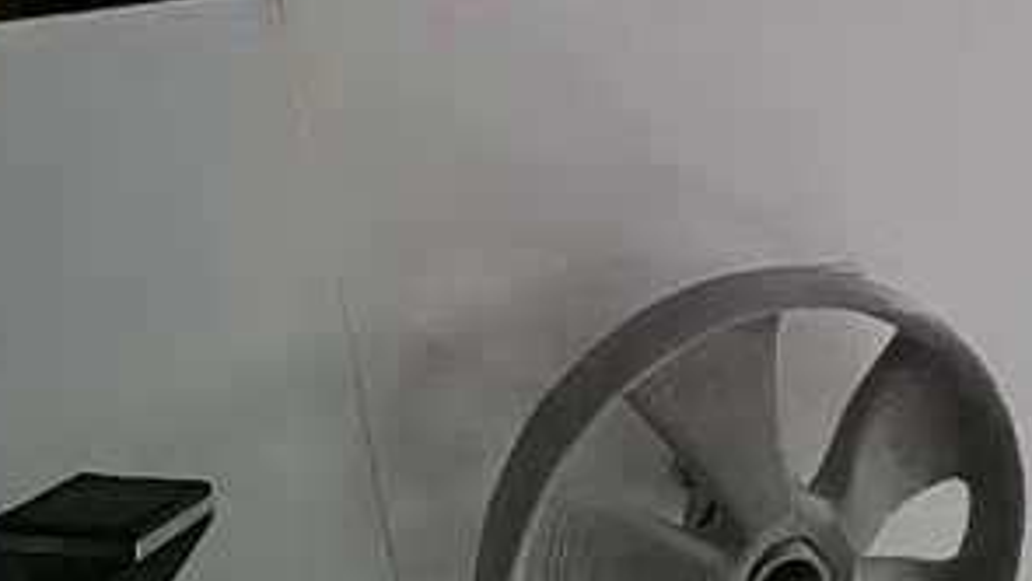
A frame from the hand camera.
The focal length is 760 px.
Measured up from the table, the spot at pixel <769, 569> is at 12.3 cm.
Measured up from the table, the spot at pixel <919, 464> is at 8.2 cm.
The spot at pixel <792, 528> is 12.2 cm above the table.
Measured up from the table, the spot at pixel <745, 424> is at 10.8 cm.
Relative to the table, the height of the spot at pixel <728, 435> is 10.9 cm.
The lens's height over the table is 41.8 cm.
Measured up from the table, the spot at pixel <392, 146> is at 0.0 cm.
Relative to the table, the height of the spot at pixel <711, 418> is 10.7 cm.
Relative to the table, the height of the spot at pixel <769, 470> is 11.4 cm.
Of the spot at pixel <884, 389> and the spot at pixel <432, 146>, the spot at pixel <432, 146> is lower.
